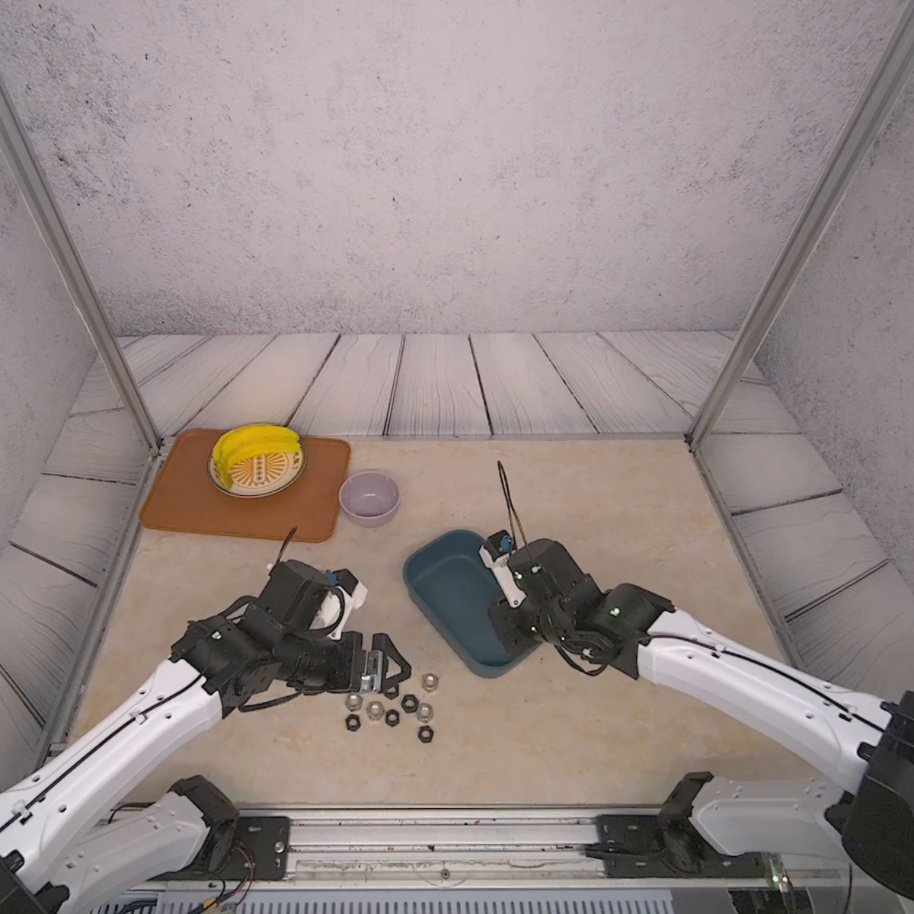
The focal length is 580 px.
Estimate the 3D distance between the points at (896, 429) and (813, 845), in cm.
56.4
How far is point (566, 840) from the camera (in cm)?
75.9
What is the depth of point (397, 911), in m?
0.708
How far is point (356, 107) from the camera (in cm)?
80.1
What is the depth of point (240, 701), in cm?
54.8
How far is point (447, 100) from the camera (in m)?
0.792
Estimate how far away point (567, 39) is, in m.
0.746
